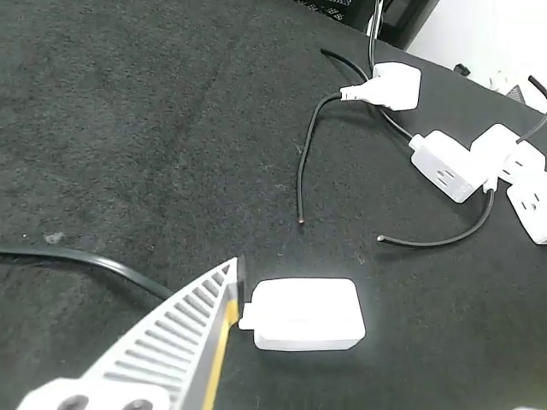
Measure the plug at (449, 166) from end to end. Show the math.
Physical span ≈ 5.5 cm
Edge pixels: (414, 136), (476, 188)
Span in pixels = √((476 − 414)² + (188 − 136)²) = 81 px
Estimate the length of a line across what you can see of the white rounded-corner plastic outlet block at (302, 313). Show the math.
Physical span ≈ 3.3 cm
Edge pixels: (302, 278), (302, 350)
Span in pixels = 350 − 278 = 72 px
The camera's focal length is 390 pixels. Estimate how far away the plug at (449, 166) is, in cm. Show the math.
Distance from the camera = focal length × physical span ÷ span in pixels = 390 × 5.5 ÷ 81 = 26.5 cm
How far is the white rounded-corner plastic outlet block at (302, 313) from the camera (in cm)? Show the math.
Distance from the camera = focal length × physical span ÷ span in pixels = 390 × 3.3 ÷ 72 = 17.9 cm
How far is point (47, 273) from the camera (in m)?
0.172
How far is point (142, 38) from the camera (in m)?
0.277
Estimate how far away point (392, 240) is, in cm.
23.9
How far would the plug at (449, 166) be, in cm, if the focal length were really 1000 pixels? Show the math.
Distance from the camera = focal length × physical span ÷ span in pixels = 1000 × 5.5 ÷ 81 = 67.9 cm
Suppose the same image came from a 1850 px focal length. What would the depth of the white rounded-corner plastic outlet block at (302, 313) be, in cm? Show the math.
Distance from the camera = focal length × physical span ÷ span in pixels = 1850 × 3.3 ÷ 72 = 84.8 cm
